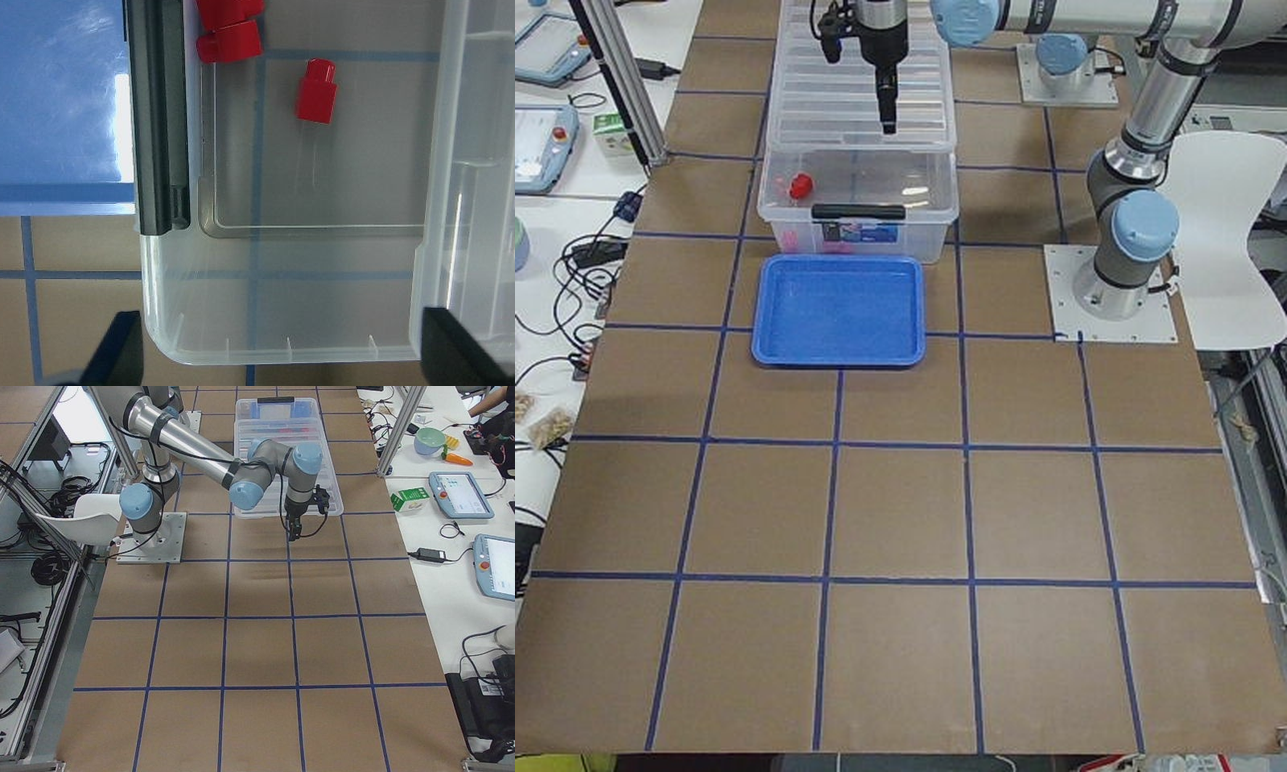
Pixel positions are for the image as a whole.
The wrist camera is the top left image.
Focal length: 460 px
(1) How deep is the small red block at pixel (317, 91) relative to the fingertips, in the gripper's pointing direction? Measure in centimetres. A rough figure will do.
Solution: 27
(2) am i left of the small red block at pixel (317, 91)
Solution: yes
